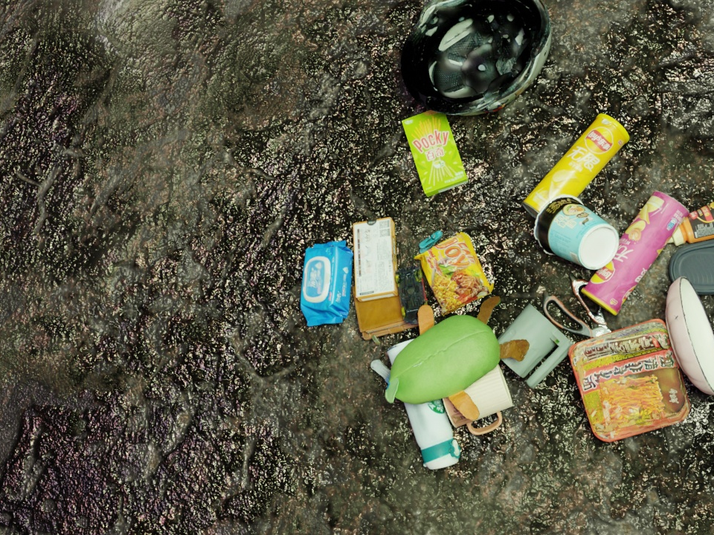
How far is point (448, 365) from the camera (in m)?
1.09
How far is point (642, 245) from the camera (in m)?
1.11
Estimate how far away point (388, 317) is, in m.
1.23
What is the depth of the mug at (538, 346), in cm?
115.6
